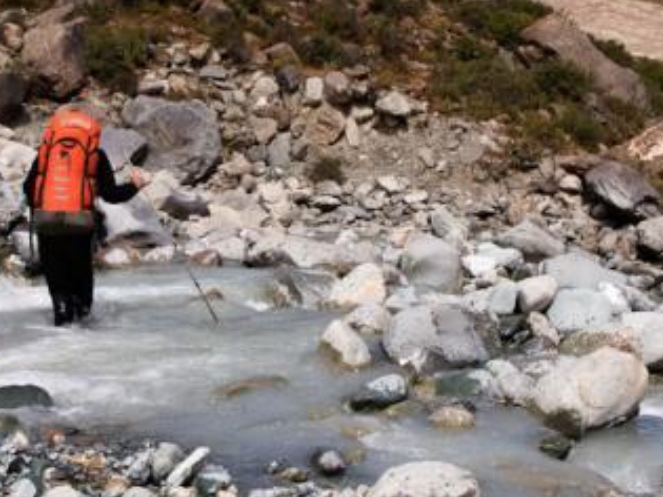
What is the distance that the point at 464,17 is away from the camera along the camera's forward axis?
2779 centimetres

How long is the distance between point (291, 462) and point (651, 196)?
44.5 feet

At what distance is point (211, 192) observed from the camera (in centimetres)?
1853

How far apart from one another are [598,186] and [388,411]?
11870mm

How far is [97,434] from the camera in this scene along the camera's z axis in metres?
8.10

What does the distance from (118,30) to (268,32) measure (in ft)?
11.5

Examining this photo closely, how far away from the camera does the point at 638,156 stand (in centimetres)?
2163

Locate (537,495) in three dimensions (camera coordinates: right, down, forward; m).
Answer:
(1.39, 1.67, 7.36)

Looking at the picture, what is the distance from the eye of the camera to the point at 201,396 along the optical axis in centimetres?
935

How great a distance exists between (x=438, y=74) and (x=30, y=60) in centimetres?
886

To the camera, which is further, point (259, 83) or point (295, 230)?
point (259, 83)

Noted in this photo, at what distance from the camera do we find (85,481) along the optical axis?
709 centimetres

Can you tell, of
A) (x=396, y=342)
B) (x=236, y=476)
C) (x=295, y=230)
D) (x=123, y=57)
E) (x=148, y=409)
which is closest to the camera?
(x=236, y=476)

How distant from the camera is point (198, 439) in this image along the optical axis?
822 cm

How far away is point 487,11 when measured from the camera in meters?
28.1

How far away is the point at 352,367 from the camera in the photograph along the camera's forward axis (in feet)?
33.7

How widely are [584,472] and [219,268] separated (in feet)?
25.0

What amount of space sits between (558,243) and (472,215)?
221 centimetres

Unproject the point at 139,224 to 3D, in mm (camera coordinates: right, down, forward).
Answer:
(-2719, -344, 15105)

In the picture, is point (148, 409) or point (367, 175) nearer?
point (148, 409)

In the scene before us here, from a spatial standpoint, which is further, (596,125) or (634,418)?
(596,125)

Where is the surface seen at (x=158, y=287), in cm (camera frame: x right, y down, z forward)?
(-216, 49, 1337)

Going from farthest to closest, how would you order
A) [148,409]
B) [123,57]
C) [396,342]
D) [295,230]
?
[123,57] > [295,230] > [396,342] > [148,409]
